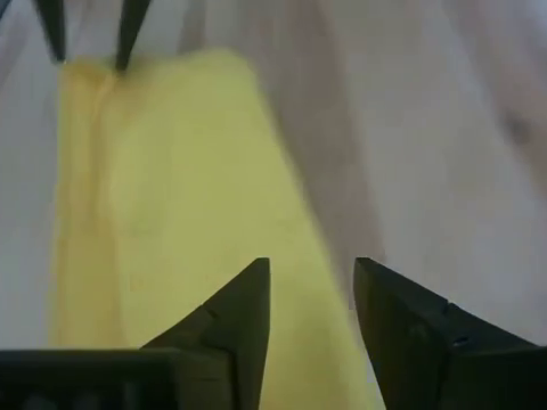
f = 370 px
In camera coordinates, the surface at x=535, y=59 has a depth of 25.6 cm.
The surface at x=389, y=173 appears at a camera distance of 20.3 cm.
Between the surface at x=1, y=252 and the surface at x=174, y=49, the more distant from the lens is the surface at x=174, y=49.
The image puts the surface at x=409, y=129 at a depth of 22.0 cm.
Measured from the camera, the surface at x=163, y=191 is 19.4 cm away.
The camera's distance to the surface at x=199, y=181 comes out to 19.7 cm.
